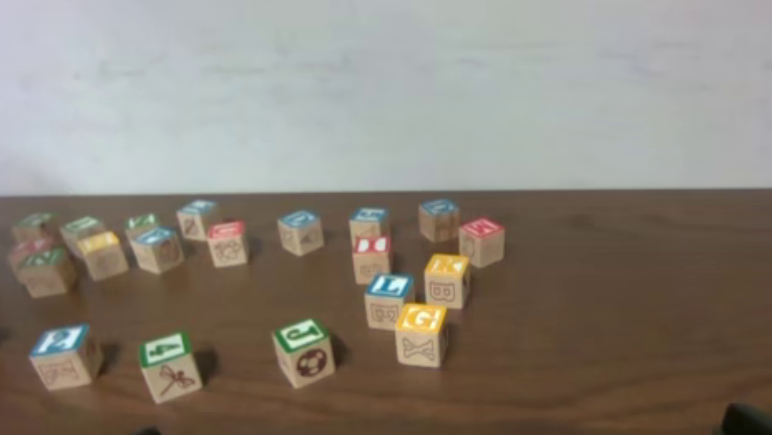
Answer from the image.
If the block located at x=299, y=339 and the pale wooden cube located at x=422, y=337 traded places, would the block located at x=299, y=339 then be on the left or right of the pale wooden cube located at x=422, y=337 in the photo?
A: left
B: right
B: right
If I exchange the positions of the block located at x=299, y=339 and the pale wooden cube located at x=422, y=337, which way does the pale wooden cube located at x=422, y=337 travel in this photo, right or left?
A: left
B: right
A: left
